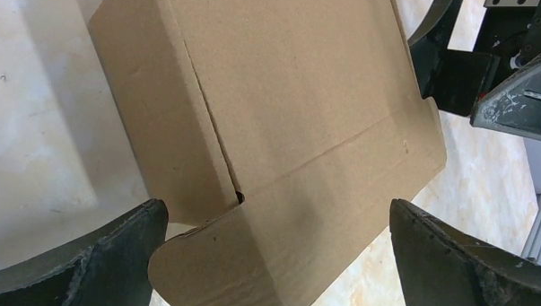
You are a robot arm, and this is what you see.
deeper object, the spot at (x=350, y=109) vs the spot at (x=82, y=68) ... The spot at (x=350, y=109).
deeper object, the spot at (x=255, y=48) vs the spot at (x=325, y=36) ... The spot at (x=325, y=36).
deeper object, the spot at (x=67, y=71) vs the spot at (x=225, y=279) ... The spot at (x=67, y=71).
